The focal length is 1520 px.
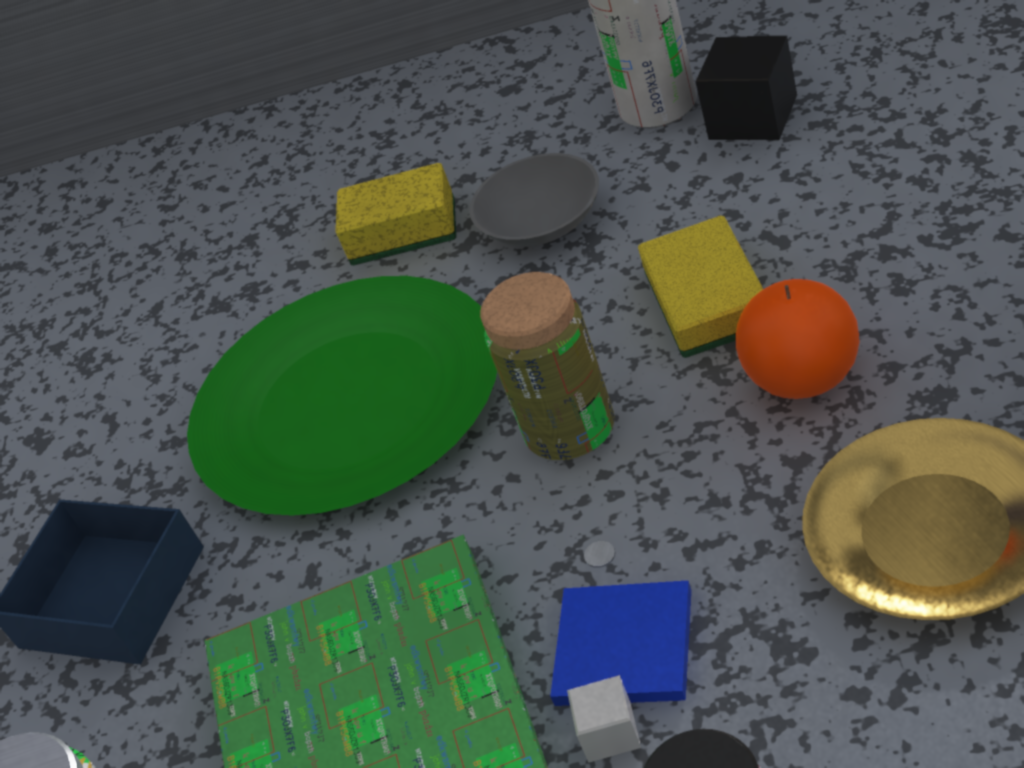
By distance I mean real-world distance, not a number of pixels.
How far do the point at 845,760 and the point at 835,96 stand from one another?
59.4 cm

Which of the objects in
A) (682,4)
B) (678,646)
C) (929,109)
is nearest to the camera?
(678,646)

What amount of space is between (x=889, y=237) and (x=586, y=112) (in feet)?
1.046

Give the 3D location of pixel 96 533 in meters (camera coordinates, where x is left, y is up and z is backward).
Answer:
(0.293, -0.105, -1.069)

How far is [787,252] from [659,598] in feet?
1.037

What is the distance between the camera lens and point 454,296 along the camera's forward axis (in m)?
1.133

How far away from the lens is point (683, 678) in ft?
2.792

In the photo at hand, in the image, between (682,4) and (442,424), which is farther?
(682,4)

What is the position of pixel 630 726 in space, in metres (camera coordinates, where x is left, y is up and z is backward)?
(-0.064, -0.185, -0.821)

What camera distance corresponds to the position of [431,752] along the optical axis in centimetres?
84.5

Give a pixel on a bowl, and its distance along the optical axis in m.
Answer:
(535, 199), 1.209 m

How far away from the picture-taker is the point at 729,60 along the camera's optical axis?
1175 mm

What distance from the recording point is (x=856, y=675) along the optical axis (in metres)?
0.832

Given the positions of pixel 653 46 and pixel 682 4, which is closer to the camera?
pixel 653 46

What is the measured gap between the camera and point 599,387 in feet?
3.218

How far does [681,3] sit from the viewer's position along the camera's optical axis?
4.468ft

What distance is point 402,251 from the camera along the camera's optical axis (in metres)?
1.211

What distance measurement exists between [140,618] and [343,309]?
0.301 m

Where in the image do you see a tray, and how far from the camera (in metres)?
(98, 580), 1.041 metres
